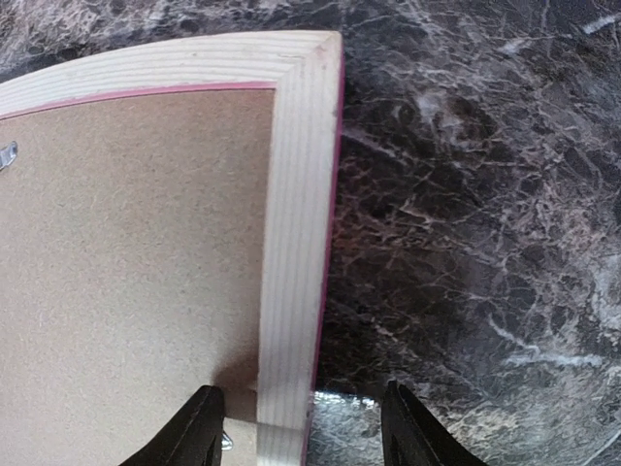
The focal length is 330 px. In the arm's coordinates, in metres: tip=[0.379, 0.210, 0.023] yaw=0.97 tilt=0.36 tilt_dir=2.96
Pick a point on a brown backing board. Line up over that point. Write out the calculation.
Brown backing board: pixel (132, 204)
Where the gripper would land: (303, 402)
Error right in the image ≈ -0.053 m
Error up in the image ≈ 0.061 m
Image right, in the arm's axes = (cos(yaw), sin(yaw)) = (cos(0.97), sin(0.97)) = (0.565, 0.825)
Image up, in the arm's axes = (-sin(yaw), cos(yaw)) = (-0.825, 0.565)
Move = error right × image right + error up × image up = -0.053 × (0.565, 0.825) + 0.061 × (-0.825, 0.565) = (-0.080, -0.009) m
Target = tip + move = (0.379, 0.210) + (-0.080, -0.009) = (0.299, 0.201) m
Length of the move = √((-0.080)² + (-0.009)²) = 0.081 m
Lined up before moving (within 0.02 m)? 0.081 ≥ 0.02, so no
